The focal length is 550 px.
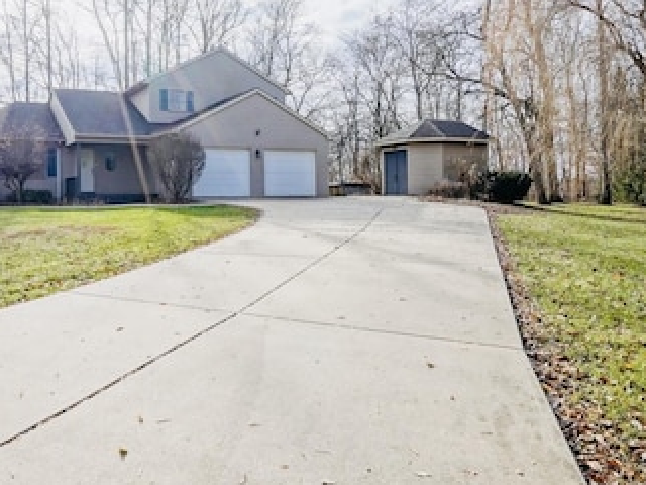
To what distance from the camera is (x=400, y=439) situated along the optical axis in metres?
2.94

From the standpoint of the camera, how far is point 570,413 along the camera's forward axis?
3.52 meters

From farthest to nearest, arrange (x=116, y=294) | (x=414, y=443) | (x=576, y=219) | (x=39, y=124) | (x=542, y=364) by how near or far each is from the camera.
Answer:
(x=39, y=124) > (x=576, y=219) > (x=116, y=294) > (x=542, y=364) > (x=414, y=443)

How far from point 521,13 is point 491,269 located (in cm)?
1388

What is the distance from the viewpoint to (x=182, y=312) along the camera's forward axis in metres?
4.84

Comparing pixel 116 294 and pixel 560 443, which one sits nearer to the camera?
pixel 560 443

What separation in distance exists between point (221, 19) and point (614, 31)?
22060 millimetres

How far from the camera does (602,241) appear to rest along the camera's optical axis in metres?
10.3

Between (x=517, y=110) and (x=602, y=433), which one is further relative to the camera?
(x=517, y=110)

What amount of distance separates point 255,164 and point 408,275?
14565 millimetres

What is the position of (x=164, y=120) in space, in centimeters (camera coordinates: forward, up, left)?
(2082, 488, 636)

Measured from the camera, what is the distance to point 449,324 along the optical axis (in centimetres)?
491

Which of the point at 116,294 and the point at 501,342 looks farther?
the point at 116,294

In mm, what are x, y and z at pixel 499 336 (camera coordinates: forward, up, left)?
(4697, -693, -1306)

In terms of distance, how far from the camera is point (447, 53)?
23.8m

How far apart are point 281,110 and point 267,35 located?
51.3 ft

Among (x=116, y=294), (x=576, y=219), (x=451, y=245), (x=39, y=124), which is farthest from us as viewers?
(x=39, y=124)

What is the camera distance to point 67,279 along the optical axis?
5904 mm

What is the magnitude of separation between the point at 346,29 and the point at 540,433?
116 ft

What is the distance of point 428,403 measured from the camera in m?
3.40

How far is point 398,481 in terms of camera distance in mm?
2576

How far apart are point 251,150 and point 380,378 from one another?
1744cm

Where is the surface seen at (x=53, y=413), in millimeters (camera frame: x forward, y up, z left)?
(2882, -922, 1470)
